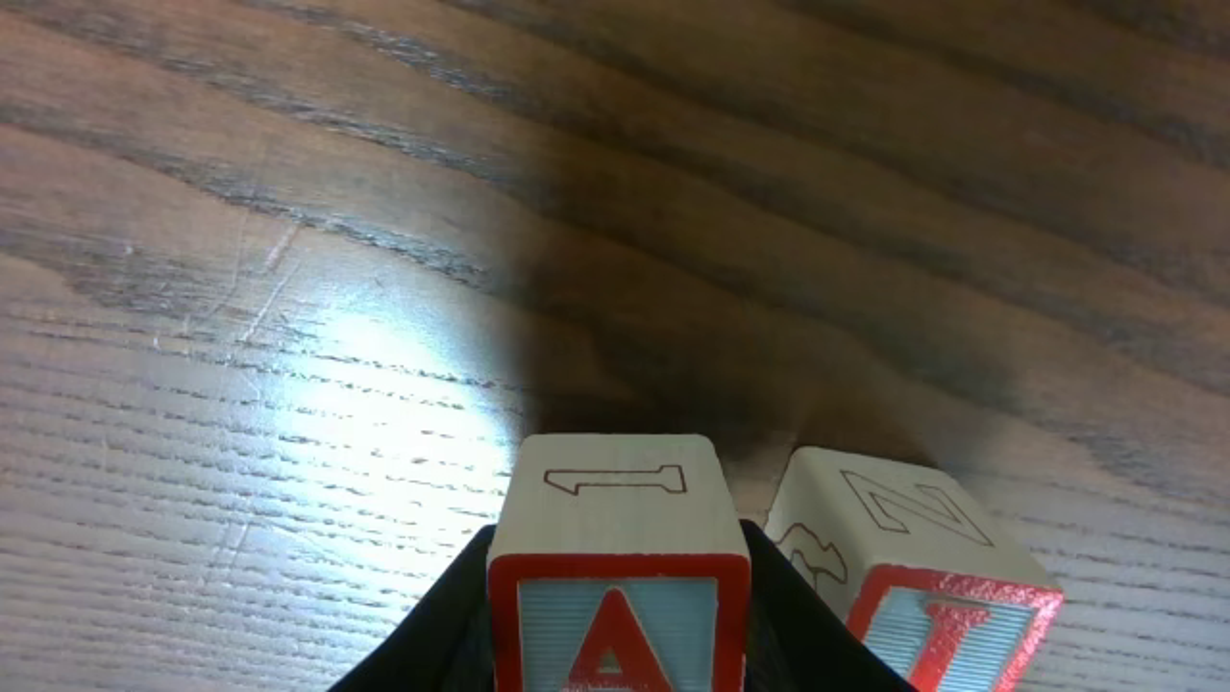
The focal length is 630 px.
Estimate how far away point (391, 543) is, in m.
0.113
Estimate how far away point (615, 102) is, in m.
0.090
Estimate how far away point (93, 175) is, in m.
0.089
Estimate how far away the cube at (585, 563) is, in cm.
7.5
